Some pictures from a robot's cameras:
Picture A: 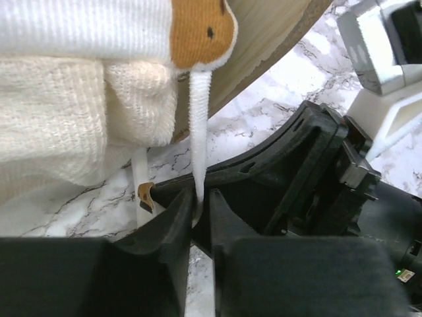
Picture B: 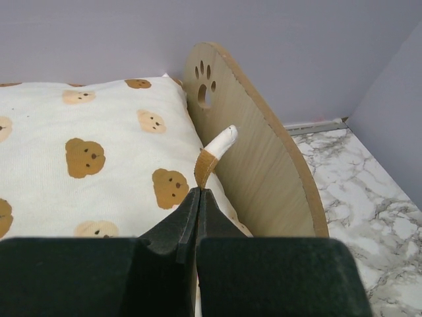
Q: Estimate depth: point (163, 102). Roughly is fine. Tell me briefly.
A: Looks like 32 centimetres.
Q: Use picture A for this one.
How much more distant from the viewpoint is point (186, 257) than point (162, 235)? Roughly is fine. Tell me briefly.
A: Close to 3 centimetres.
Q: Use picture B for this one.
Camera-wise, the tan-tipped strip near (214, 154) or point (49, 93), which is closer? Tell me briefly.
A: The tan-tipped strip near (214, 154).
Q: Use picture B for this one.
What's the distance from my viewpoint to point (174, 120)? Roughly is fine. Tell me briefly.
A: Roughly 31 centimetres from the viewpoint.
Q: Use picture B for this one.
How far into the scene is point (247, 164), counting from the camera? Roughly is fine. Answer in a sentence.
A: Point (247, 164) sits about 28 centimetres away.
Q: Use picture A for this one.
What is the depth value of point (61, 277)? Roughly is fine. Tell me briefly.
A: 3 centimetres, roughly.
